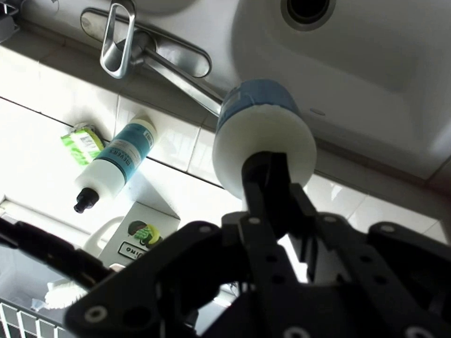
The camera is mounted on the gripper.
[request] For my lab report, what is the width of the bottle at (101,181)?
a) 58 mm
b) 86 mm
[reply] a
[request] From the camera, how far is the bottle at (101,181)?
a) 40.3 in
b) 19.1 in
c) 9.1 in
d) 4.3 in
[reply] b
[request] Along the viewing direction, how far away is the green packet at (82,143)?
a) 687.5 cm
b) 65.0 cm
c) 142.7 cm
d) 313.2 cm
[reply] b
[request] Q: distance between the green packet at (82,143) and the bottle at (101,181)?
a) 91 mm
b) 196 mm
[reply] b
